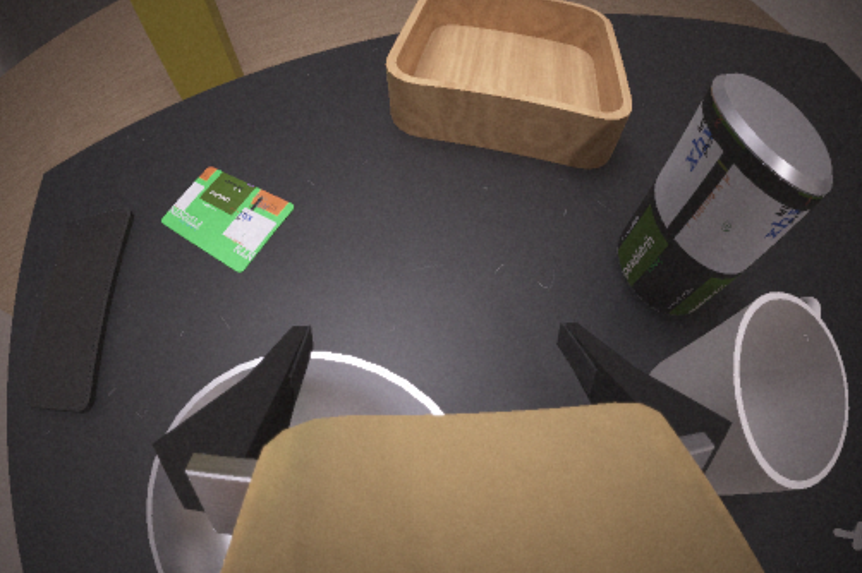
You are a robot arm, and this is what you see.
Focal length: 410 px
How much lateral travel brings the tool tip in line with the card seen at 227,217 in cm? left 12.2
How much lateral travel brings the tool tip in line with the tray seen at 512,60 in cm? right 8.3
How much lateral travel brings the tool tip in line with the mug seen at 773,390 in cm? right 17.9
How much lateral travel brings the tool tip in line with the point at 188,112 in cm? left 19.4
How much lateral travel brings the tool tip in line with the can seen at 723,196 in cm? right 11.1
